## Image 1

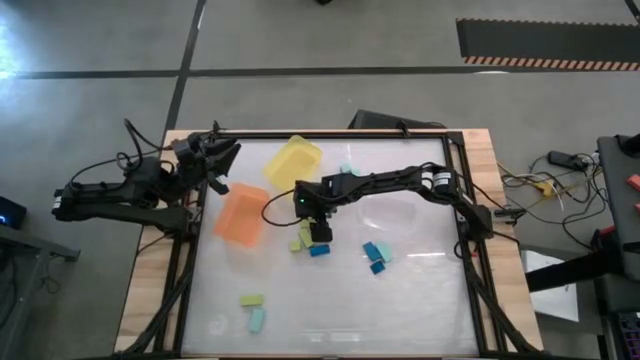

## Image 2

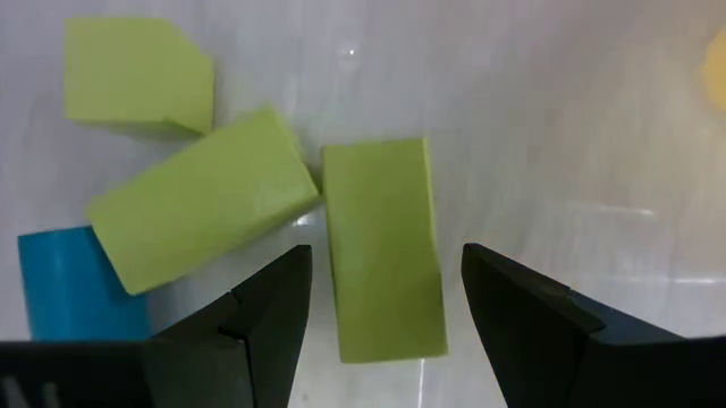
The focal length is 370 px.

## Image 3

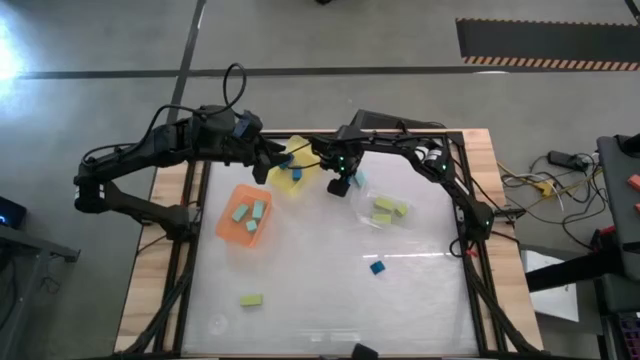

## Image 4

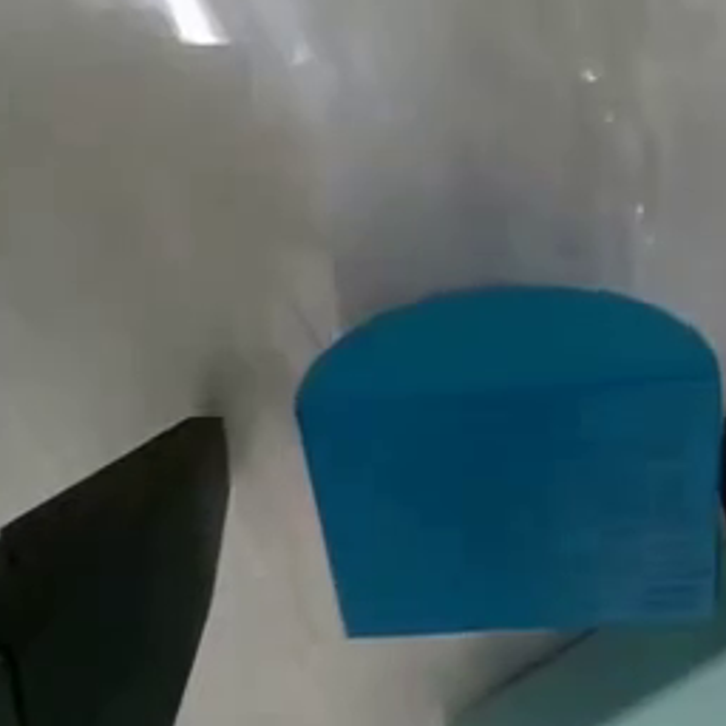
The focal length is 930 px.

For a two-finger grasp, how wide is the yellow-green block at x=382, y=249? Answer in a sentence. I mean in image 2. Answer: Side to side, the width of the yellow-green block at x=382, y=249 is about 3.0 cm.
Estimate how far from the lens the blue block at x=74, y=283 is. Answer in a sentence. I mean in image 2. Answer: The estimated depth of the blue block at x=74, y=283 from the camera is 10.5 cm.
